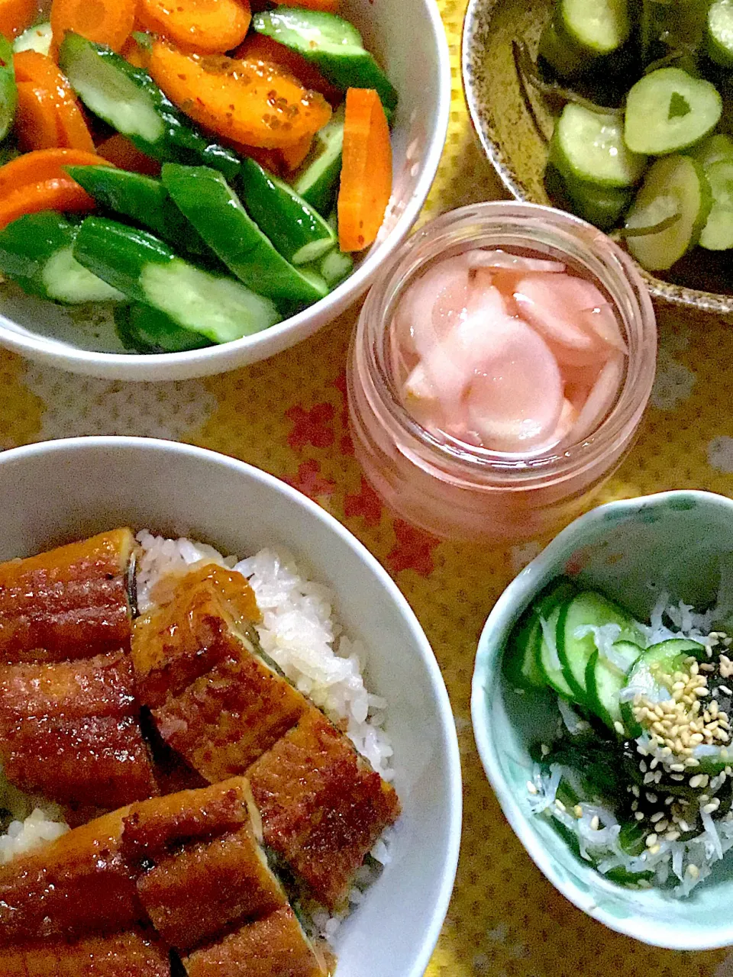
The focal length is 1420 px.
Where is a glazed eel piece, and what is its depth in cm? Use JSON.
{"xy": [260, 732], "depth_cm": 35.2}
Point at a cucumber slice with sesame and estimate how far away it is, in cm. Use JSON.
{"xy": [533, 638], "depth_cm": 37.8}
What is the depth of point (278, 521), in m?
0.377
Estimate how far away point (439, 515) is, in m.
0.396
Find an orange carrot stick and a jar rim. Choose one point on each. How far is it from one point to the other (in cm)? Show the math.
Orange carrot stick: pixel (238, 98), depth: about 37.9 cm
Jar rim: pixel (540, 241), depth: about 39.1 cm
Difference across the image: about 8.9 cm
Depth difference = 39.1 - 37.9 = 1.2 cm
Total distance = sqrt(difference across the image^2 + depth difference^2) = sqrt(8.9^2 + 1.2^2) = 9.0 cm
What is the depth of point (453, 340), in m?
0.382
